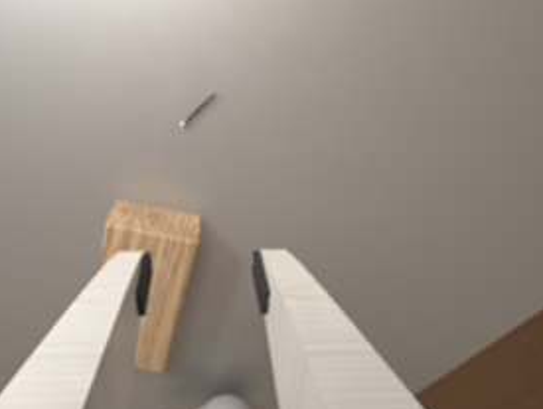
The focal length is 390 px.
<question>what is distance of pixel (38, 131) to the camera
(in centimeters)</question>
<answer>21.6</answer>
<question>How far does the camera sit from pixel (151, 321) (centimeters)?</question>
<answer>25.1</answer>
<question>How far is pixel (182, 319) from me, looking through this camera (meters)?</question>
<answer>0.298</answer>
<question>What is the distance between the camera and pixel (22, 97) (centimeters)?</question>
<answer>20.6</answer>
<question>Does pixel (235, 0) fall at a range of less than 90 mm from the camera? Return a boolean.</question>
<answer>false</answer>
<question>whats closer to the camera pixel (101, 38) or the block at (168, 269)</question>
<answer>pixel (101, 38)</answer>
